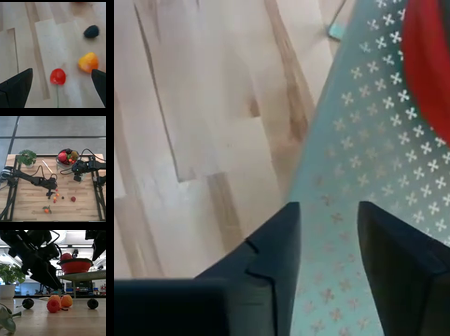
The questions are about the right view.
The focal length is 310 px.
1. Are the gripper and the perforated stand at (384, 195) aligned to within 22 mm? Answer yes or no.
No.
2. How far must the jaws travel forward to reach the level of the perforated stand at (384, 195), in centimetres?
Around 5.9 cm.
